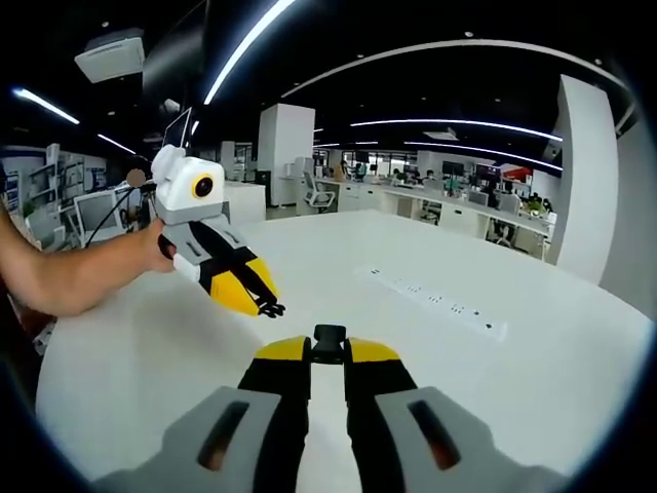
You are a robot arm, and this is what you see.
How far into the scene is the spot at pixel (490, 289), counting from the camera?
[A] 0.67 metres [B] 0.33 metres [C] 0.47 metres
B
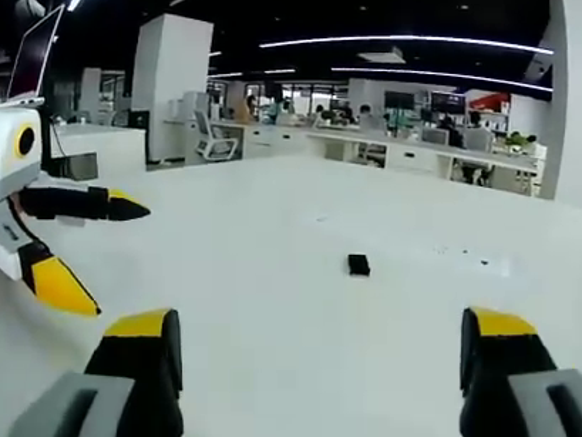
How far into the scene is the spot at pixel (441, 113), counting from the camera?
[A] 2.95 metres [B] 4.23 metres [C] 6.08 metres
B
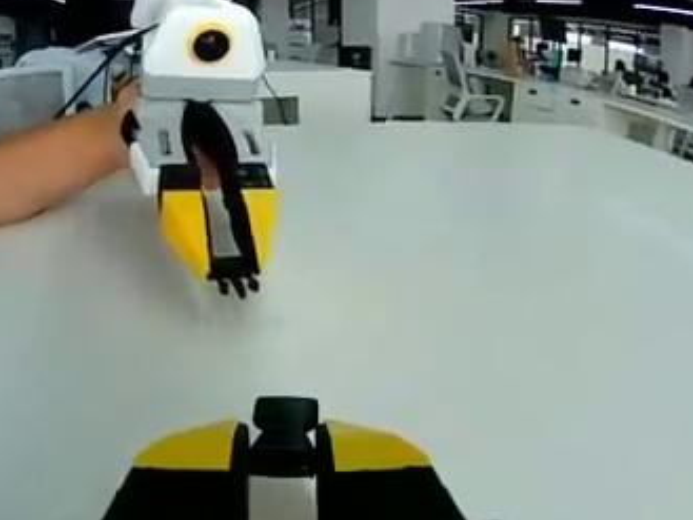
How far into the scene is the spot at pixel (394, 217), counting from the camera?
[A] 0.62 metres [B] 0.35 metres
B
